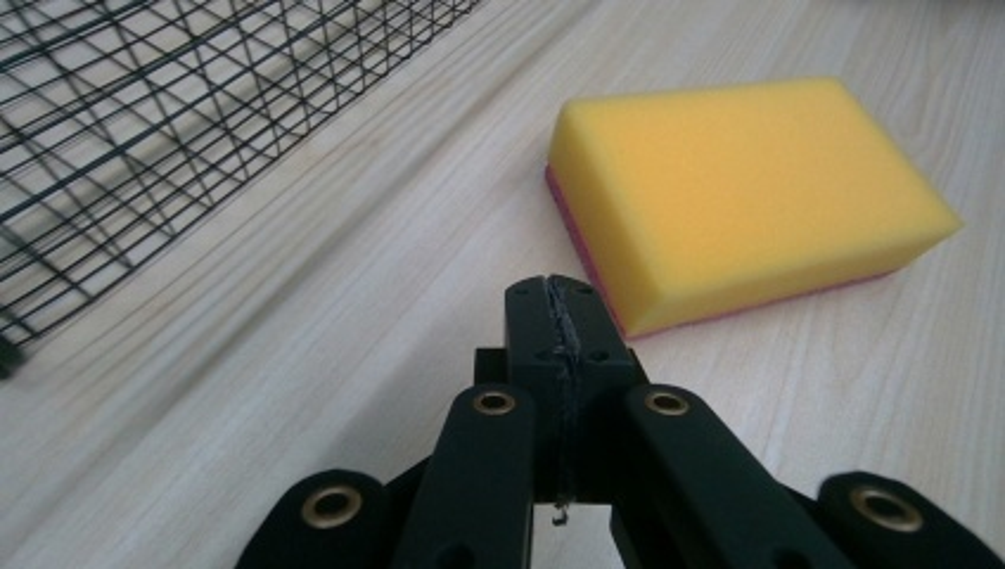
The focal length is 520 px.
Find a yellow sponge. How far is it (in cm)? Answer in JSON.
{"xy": [745, 197], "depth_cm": 15.0}
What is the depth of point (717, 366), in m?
0.155
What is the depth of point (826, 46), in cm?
24.6
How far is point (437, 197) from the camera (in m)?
0.170
